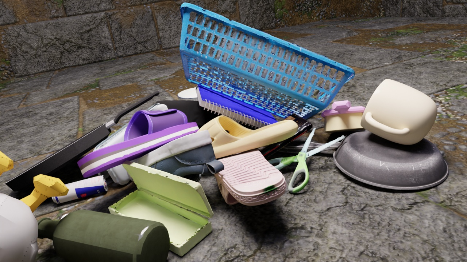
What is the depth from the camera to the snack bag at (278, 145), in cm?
69.7
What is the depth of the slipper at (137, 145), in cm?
64.1
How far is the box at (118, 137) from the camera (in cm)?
71.6
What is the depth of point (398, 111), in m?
0.52
